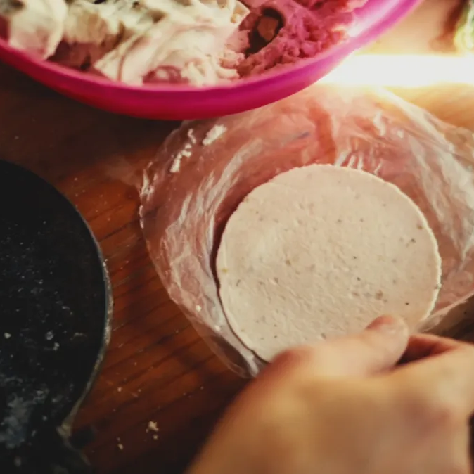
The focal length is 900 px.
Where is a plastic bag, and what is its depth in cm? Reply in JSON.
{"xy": [302, 141], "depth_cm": 56.1}
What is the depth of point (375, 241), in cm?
53.4
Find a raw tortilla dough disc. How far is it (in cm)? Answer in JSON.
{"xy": [324, 259], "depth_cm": 53.1}
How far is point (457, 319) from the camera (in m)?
0.514
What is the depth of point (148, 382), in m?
0.502
